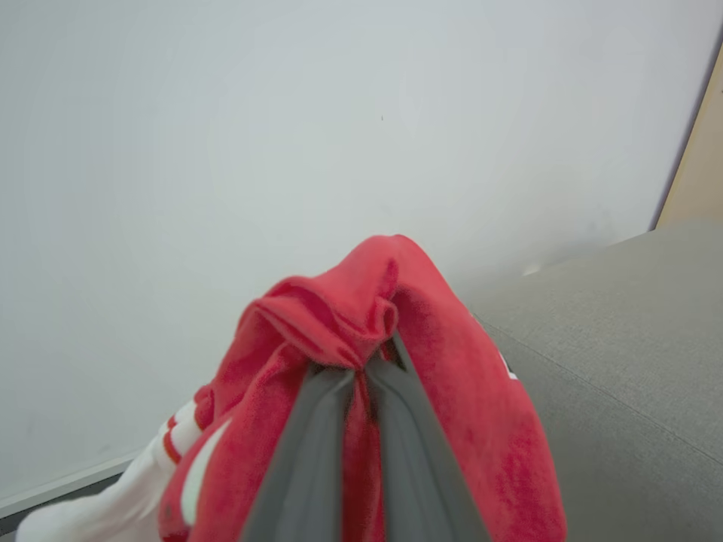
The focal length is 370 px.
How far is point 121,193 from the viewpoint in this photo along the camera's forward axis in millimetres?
473

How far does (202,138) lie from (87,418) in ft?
1.54

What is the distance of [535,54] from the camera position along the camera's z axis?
0.79 metres

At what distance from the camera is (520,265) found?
3.568 ft

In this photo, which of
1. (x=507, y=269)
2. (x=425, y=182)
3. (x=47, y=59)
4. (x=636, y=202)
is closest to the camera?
(x=47, y=59)

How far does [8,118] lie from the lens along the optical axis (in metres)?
0.38

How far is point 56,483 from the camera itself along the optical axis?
0.54m

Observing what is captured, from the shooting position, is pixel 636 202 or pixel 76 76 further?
pixel 636 202

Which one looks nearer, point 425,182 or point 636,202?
point 425,182

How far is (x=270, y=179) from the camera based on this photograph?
0.58 m

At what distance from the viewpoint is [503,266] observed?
1.04 m

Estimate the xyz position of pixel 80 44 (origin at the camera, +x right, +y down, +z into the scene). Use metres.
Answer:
(-0.317, -0.257, 0.399)

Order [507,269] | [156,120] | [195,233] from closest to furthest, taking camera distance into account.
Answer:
[156,120] → [195,233] → [507,269]

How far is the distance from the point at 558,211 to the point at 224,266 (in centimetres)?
95.9

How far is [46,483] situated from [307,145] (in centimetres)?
69.1

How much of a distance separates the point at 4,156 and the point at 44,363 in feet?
0.92

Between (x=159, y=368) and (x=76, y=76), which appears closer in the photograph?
(x=76, y=76)

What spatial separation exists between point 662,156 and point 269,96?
4.727 ft

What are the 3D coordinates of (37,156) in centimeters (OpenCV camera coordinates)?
(-37.9, -13.6, 41.0)

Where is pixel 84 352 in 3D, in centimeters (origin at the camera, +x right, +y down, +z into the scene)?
(-40.5, 12.0, 51.1)

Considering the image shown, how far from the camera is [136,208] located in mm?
490

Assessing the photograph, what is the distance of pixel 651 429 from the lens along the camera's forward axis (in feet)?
1.31

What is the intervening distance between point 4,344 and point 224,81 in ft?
1.50
